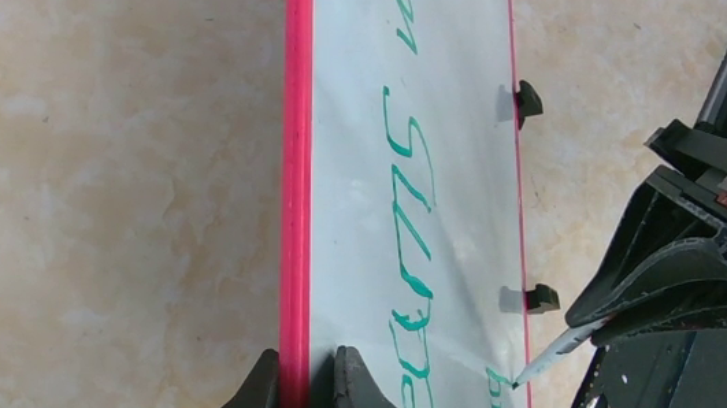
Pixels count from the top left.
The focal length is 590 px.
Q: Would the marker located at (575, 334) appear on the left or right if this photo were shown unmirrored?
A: right
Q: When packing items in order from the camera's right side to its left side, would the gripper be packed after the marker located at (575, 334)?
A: yes
